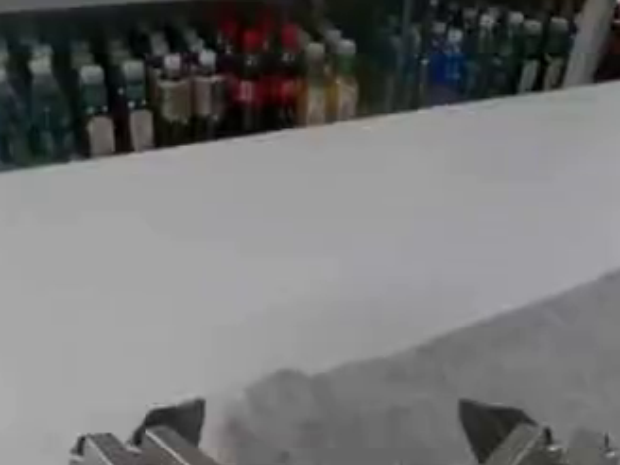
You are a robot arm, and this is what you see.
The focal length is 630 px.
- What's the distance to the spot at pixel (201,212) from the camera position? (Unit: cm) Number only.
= 35.7
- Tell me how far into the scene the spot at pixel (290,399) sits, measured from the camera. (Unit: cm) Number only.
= 24.9
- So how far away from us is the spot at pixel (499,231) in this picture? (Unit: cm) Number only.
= 35.7
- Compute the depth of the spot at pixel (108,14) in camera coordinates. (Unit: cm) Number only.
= 124.5
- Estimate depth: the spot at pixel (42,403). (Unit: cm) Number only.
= 24.0
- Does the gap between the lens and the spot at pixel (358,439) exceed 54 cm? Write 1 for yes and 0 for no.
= 0
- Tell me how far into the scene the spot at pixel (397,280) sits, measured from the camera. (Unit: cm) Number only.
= 31.6
